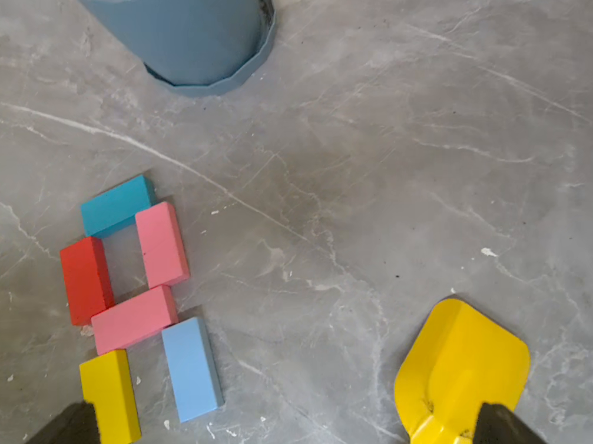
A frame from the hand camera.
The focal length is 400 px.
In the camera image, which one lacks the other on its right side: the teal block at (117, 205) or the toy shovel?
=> The toy shovel.
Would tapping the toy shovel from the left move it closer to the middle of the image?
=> No.
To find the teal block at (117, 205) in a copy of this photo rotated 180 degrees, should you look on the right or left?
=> Right.
